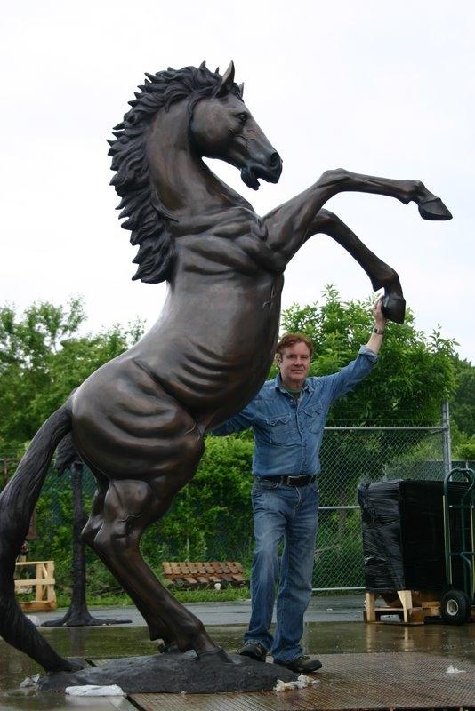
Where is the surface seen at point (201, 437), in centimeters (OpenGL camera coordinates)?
(-14, -32, -407)

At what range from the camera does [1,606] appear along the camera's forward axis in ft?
12.9

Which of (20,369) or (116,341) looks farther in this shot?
(20,369)

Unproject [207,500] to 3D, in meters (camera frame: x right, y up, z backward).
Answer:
(-0.40, -1.97, -14.16)

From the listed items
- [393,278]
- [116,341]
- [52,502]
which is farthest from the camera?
[116,341]

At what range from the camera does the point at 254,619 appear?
460 cm

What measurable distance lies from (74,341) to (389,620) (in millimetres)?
31747

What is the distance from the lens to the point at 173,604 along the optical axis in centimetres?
395

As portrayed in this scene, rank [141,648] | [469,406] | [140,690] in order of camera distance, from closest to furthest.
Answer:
[140,690] < [141,648] < [469,406]

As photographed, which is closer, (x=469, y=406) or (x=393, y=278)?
(x=393, y=278)

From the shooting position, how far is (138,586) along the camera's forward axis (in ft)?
12.9

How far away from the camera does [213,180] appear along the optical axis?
4289 mm

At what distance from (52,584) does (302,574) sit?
298 inches

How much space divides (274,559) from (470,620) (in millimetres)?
4067

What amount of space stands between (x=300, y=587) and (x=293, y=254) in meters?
1.60

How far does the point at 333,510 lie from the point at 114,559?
30.7 feet

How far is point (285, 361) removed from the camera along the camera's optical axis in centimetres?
500

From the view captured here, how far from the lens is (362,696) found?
3.62m

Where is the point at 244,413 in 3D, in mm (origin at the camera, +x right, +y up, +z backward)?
(31, -267, -4797)

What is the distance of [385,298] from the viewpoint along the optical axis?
457 centimetres

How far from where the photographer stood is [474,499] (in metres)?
8.60

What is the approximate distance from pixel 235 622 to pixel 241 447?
6.35 m

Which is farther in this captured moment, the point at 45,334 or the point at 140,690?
the point at 45,334
